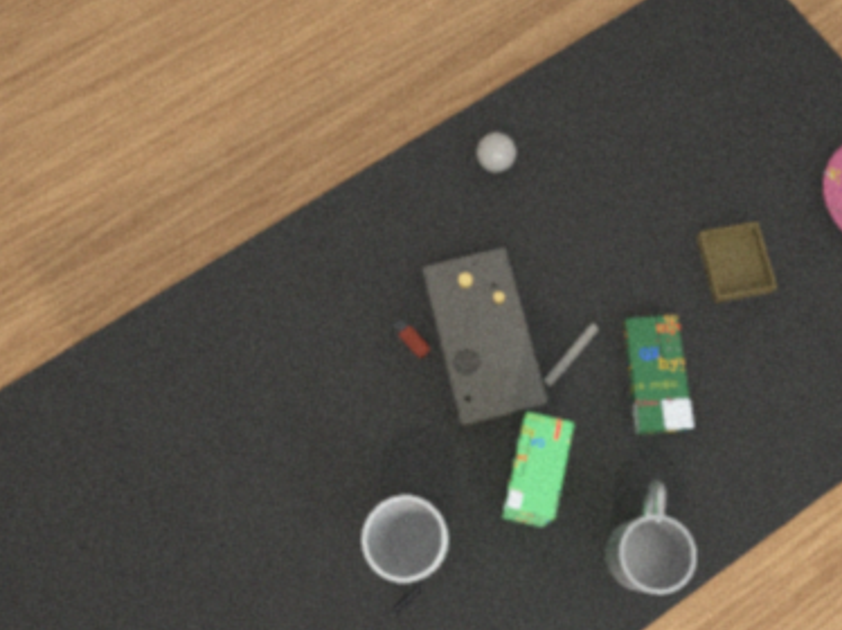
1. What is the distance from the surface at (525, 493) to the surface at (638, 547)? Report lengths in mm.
204
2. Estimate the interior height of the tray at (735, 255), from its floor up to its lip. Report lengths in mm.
13
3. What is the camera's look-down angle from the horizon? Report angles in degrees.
72
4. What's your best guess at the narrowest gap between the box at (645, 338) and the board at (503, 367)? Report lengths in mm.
91
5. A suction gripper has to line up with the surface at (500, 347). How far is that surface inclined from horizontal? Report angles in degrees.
0
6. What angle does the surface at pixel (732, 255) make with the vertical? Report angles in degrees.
90
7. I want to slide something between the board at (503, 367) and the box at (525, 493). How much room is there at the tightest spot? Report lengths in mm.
28
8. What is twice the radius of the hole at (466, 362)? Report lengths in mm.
29
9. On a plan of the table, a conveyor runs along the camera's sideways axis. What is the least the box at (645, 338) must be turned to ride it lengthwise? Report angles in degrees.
87
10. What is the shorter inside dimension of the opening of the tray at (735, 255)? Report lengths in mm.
60
